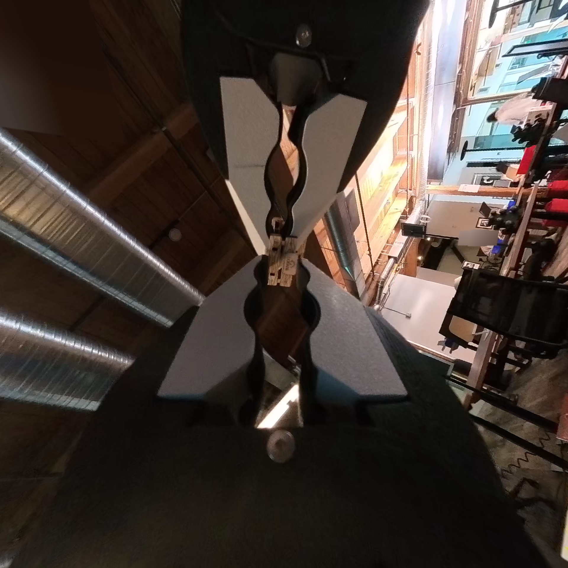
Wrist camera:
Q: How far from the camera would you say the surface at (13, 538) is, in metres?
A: 1.973 m
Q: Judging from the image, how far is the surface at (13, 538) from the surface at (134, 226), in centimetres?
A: 278.7 cm
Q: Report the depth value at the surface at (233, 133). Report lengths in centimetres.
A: 10.8 cm
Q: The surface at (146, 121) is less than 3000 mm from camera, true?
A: yes
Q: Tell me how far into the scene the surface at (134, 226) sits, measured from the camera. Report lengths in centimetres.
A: 222.8 cm
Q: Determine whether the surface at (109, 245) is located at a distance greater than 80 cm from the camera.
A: yes
